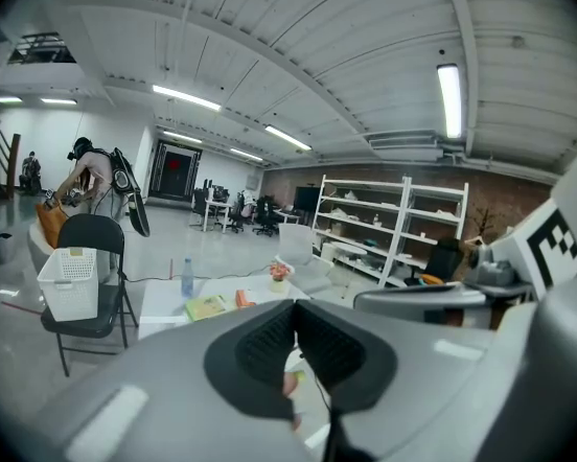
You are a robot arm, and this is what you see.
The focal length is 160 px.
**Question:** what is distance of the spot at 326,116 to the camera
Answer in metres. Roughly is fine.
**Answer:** 2.55

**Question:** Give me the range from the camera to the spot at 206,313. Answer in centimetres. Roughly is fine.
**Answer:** 68

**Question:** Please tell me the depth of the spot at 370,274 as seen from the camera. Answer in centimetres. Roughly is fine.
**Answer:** 280

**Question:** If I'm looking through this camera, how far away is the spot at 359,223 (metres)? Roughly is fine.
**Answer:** 3.01

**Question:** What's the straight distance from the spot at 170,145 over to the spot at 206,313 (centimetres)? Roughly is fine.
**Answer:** 652

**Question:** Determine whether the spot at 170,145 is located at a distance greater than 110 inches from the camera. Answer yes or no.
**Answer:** yes

